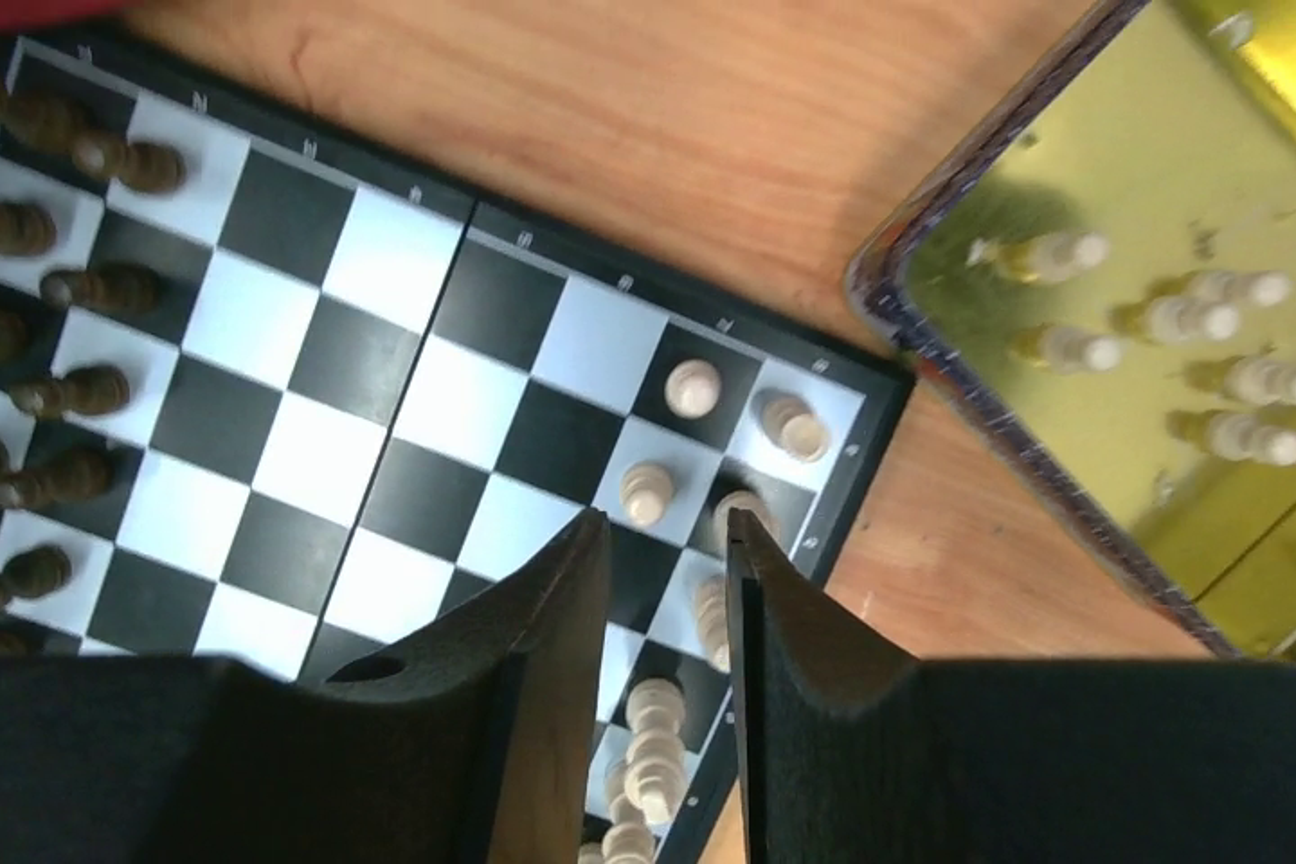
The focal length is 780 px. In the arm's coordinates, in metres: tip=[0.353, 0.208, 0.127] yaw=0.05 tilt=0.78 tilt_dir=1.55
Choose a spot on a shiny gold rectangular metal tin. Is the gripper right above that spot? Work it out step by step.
Shiny gold rectangular metal tin: at (1248, 143)
Where the gripper would land: (662, 467)
Gap right in the image: about 0.188 m
Gap up in the image: about 0.102 m
Image right, in the arm's axes = (cos(yaw), sin(yaw)) = (cos(0.05), sin(0.05)) = (0.999, 0.050)
Image up, in the arm's axes = (-sin(yaw), cos(yaw)) = (-0.050, 0.999)
Move = gap right * image right + gap up * image up = 0.188 * (0.999, 0.050) + 0.102 * (-0.050, 0.999) = (0.183, 0.111) m
Goal = tip + move = (0.353, 0.208) + (0.183, 0.111) = (0.536, 0.319) m
Distance to move = sqrt(0.183^2 + 0.111^2) = 0.214 m
Lined up (within 0.02 m)? 0.214 >= 0.02, so no
